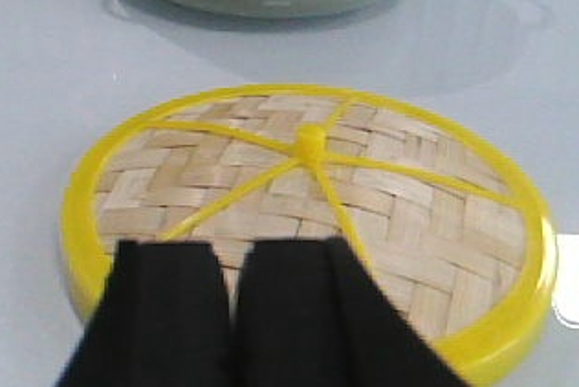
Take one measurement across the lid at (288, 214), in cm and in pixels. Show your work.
Real size ≈ 21.3 cm
Edge pixels: (73, 174), (554, 264)
Size in the image = sqrt((554 - 73)^2 + (264 - 174)^2) = 489 px
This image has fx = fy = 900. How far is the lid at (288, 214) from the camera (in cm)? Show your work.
Distance = focal length * real size / size in the image = 900 * 21.3 / 489 = 39.2 cm
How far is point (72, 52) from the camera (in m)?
0.582
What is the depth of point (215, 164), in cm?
40.5
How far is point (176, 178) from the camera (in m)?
0.399
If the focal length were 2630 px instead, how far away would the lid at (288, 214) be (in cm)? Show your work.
Distance = focal length * real size / size in the image = 2630 * 21.3 / 489 = 114.6 cm
